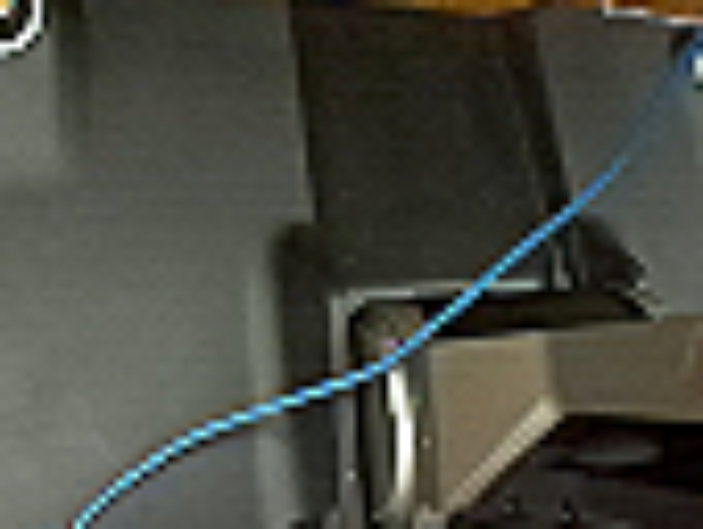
If you stretched a string from the spot at pixel [45, 252] straight to the spot at pixel [525, 409], how long would it be? Use centimetres. Leave out the unit. 27.0
21 cm: is the spot at pixel [28, 483] farther than that from the camera? Write 1 for yes and 0 for no. 1
what depth is the spot at pixel [525, 409] at
Use centimetres. Leave out the unit. 29.5
